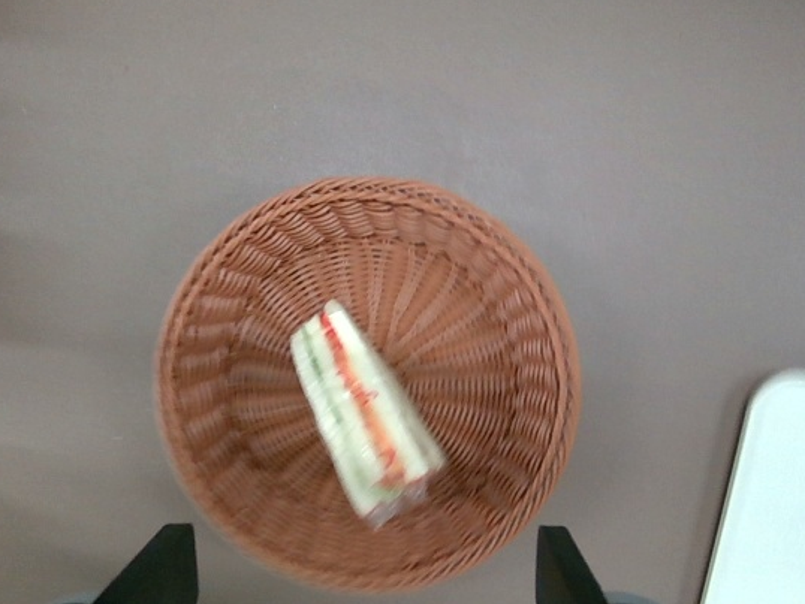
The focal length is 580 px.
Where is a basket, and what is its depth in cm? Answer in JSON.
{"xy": [231, 281], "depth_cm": 40.5}
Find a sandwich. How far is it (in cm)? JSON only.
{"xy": [361, 410], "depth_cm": 35.7}
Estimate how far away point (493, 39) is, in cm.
41.5
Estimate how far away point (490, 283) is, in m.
0.415
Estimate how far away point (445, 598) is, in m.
0.479
